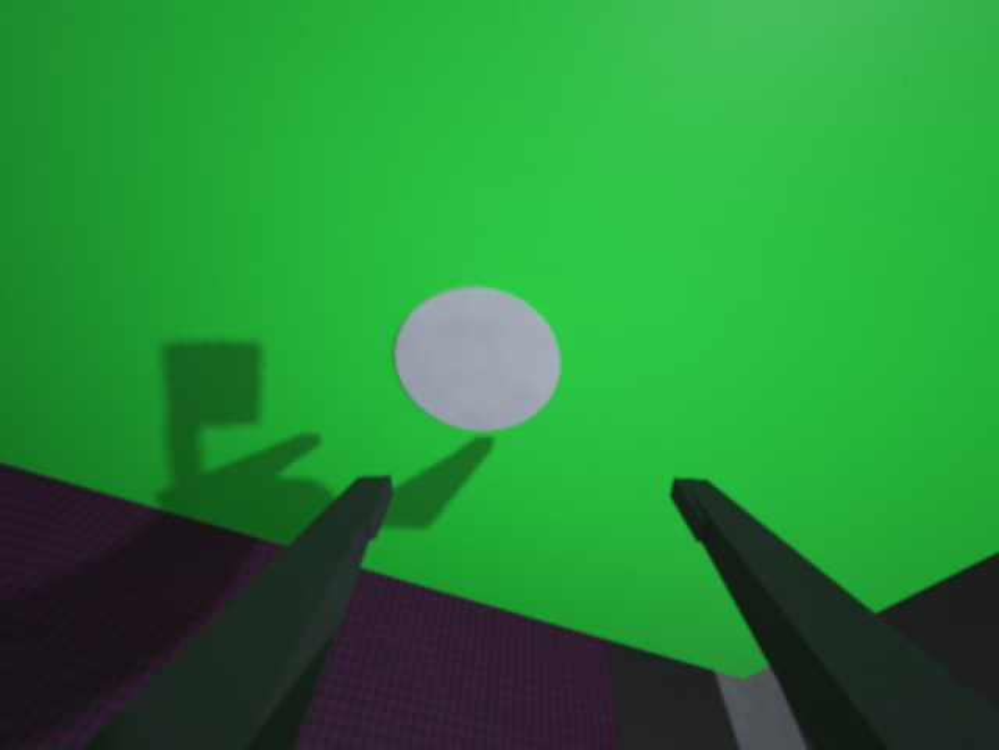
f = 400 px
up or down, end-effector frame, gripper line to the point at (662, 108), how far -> up: 0.117 m
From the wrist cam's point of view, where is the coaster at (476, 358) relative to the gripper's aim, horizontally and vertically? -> left: 0.023 m and up: 0.001 m
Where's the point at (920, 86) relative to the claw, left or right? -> right
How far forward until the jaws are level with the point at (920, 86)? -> ~0.081 m
